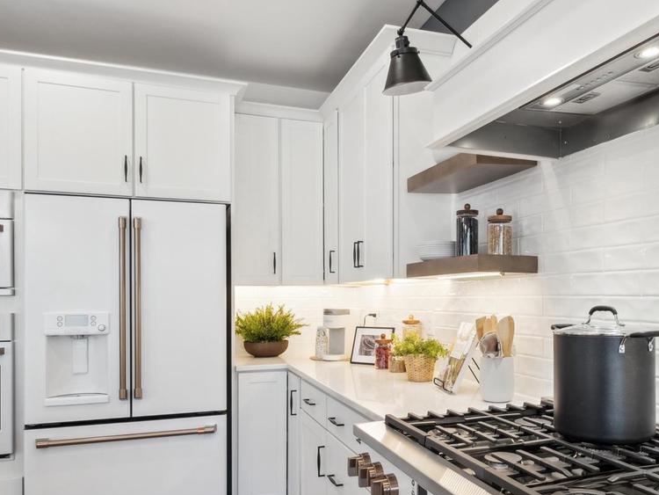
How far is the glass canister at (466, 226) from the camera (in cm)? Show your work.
Opposite edges: (467, 203), (467, 255)
Physical size ~ 22.5 cm
Apparent size = 255 - 203 = 52 px
Focal length ~ 530 px
Depth = focal length * physical size / apparent size = 530 * 22.5 / 52 = 229.3 cm
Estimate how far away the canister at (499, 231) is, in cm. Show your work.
Opposite edges: (500, 208), (499, 254)
Physical size ~ 17.6 cm
Apparent size = sqrt((500 - 499)**2 + (254 - 208)**2) = 46 px
Depth = focal length * physical size / apparent size = 530 * 17.6 / 46 = 202.8 cm
